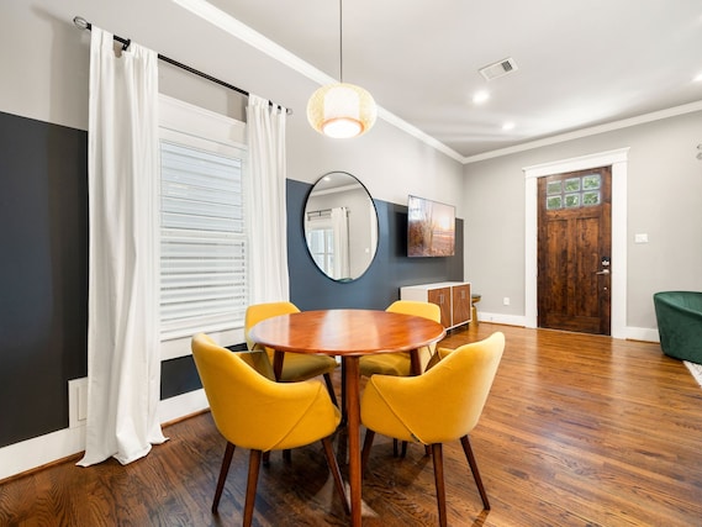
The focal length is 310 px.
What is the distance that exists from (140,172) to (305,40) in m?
1.81

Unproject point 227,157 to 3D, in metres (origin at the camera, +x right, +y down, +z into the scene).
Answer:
(-0.98, -0.84, 2.45)

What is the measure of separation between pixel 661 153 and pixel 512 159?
1.78 meters

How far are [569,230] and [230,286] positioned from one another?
488cm

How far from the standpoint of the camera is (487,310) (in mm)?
5604

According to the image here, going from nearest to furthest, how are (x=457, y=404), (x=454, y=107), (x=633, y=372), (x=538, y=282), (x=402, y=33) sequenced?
1. (x=457, y=404)
2. (x=402, y=33)
3. (x=633, y=372)
4. (x=454, y=107)
5. (x=538, y=282)

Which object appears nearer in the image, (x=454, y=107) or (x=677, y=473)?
(x=677, y=473)

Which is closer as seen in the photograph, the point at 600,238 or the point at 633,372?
the point at 633,372

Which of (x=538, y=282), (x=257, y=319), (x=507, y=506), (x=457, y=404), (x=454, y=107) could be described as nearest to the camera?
(x=457, y=404)

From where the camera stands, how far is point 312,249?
3.05 m

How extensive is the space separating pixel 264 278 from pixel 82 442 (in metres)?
1.46

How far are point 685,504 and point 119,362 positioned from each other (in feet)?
9.45

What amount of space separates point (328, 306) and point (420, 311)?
47.4 inches

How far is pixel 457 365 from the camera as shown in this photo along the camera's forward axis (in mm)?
1148

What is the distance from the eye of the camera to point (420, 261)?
467 centimetres

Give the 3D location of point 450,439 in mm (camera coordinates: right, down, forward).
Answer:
(386, 686, 1227)

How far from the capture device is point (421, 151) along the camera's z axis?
4.73 m

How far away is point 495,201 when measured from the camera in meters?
5.52

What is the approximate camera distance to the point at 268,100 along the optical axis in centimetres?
265

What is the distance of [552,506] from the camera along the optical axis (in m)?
1.43

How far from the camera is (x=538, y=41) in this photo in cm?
275

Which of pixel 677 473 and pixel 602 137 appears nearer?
pixel 677 473

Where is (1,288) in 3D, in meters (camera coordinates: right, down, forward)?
(-1.76, 0.12, 1.54)
